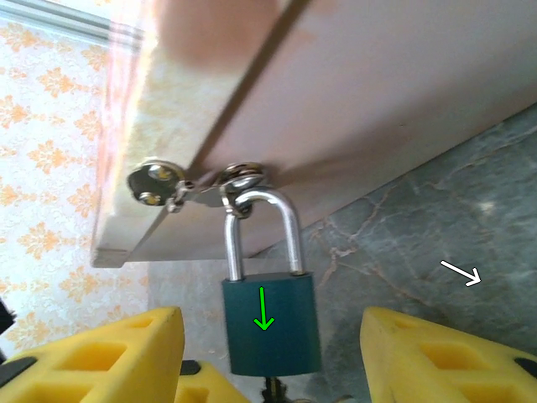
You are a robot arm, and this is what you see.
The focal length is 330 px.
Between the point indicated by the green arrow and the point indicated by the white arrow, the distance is 5.7 cm.
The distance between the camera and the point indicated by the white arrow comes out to 8.6 cm.
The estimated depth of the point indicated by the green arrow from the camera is 8.2 cm.
